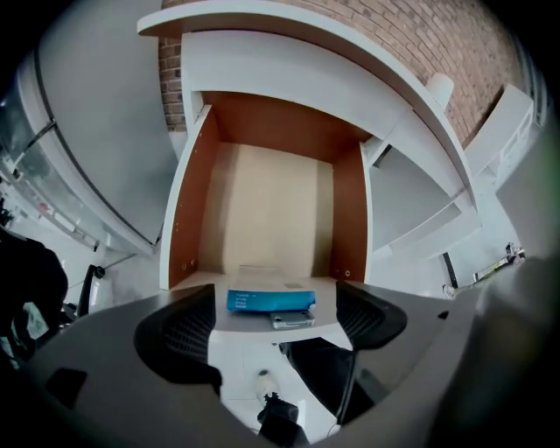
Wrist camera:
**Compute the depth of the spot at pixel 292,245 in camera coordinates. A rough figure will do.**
about 26 centimeters

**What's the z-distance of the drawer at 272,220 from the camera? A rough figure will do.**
about 26 centimeters

